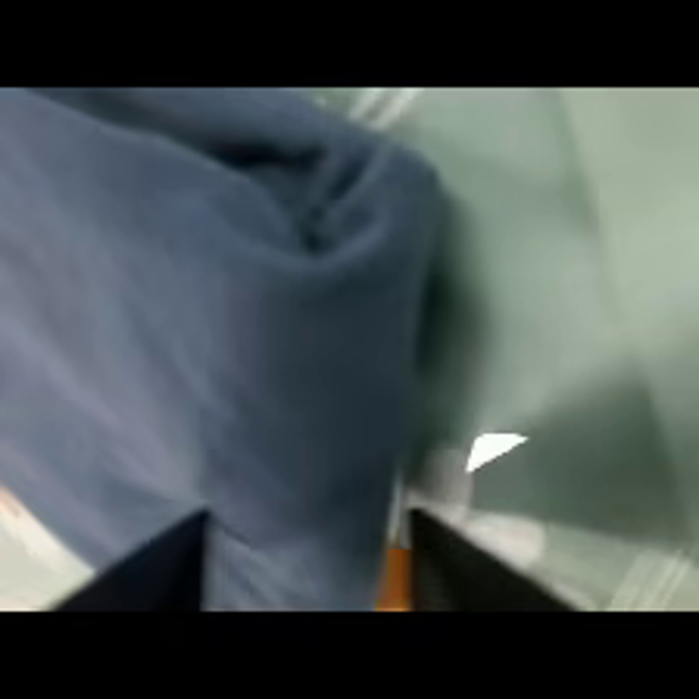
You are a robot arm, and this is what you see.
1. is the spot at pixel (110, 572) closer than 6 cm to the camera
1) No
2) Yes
1)
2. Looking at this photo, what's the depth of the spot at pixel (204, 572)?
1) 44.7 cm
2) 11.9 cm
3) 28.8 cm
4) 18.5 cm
4)
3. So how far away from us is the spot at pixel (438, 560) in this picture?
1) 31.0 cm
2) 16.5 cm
2)
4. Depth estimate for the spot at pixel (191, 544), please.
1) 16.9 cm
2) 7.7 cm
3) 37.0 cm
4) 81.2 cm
1)
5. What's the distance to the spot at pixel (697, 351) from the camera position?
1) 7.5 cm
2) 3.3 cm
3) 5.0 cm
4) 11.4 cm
4)
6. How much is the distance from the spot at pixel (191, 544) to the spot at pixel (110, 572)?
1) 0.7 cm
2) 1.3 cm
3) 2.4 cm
3)
